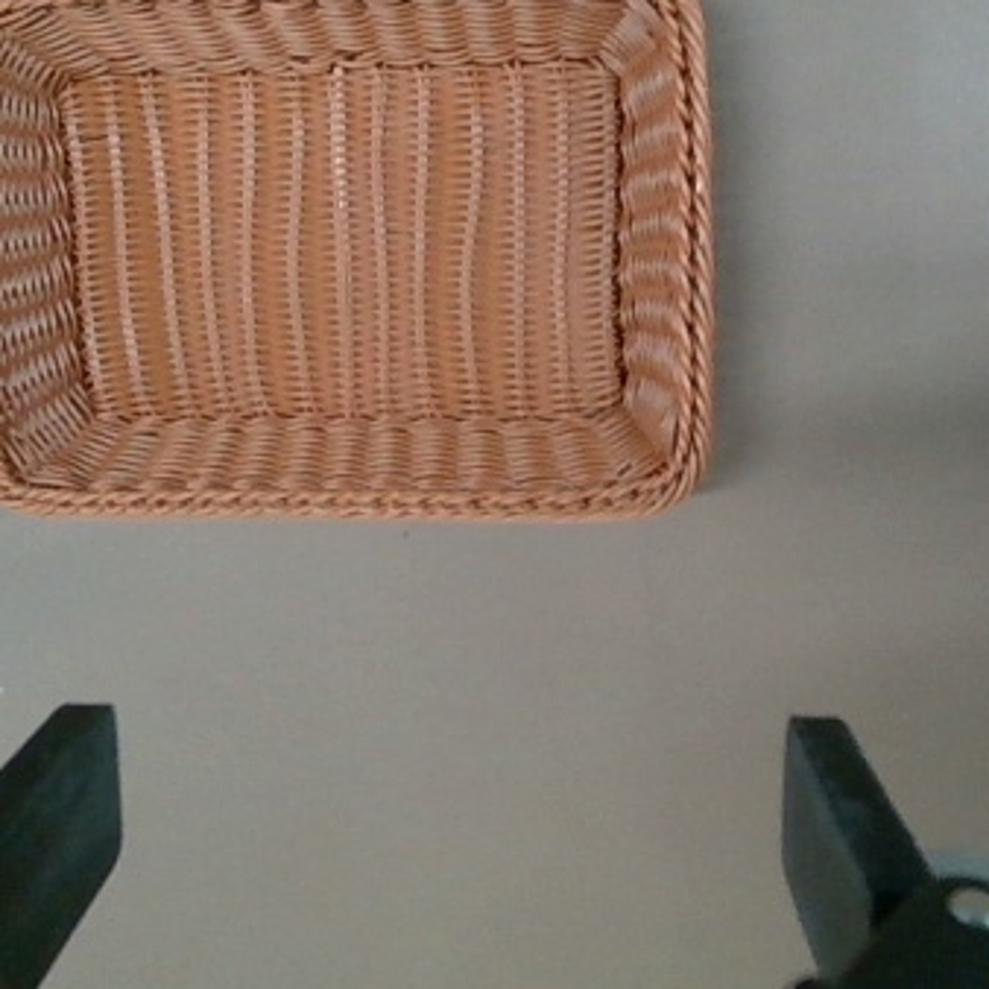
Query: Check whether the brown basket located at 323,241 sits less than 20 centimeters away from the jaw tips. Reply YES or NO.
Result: NO
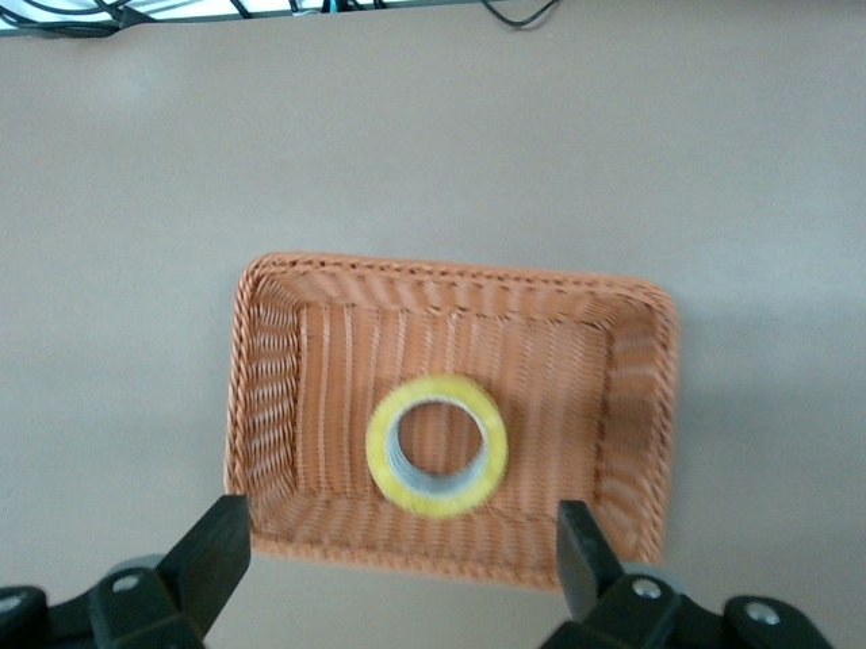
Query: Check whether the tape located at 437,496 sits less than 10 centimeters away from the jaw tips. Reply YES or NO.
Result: NO
